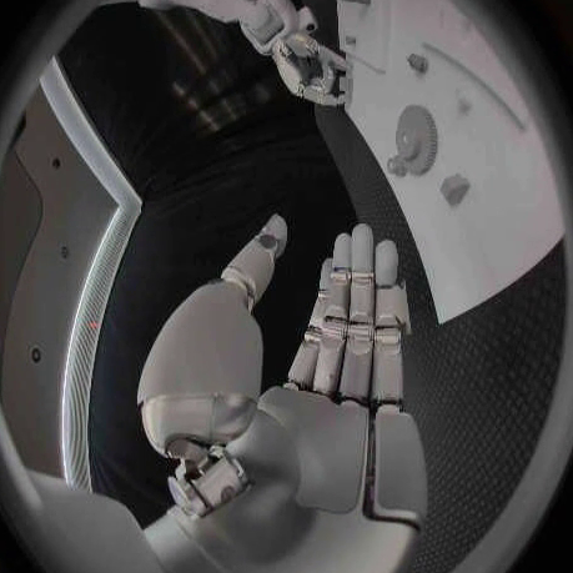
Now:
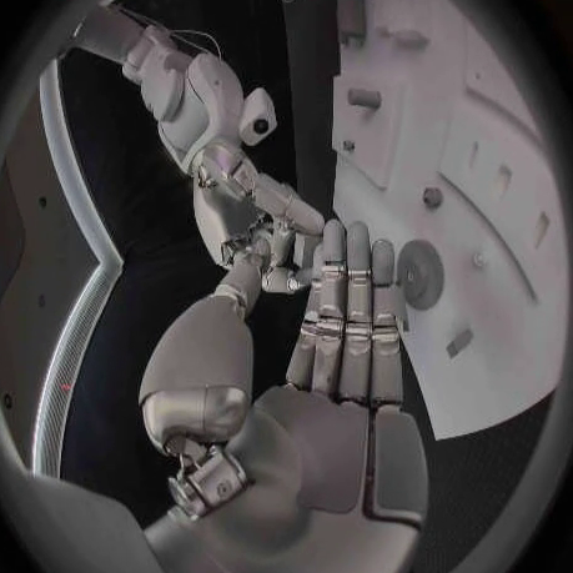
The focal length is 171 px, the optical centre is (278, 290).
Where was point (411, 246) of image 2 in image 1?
[406, 112]
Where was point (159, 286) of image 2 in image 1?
[179, 215]
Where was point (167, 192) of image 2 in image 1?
[182, 124]
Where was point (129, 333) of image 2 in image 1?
[153, 263]
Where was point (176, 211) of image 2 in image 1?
[193, 142]
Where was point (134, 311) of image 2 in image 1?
[156, 242]
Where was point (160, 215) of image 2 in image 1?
[176, 148]
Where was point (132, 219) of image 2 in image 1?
[149, 157]
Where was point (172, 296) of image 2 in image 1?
[193, 222]
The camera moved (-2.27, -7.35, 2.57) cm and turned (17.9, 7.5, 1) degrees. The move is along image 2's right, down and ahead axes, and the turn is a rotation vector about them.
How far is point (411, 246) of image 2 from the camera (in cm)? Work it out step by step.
In image 1: (406, 112)
Lens distortion: too large to triangulate
Depth by eye ≈ 14.2 cm
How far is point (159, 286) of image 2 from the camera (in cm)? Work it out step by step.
In image 1: (179, 215)
Lens distortion: too large to triangulate
Depth by eye ≈ 121.0 cm
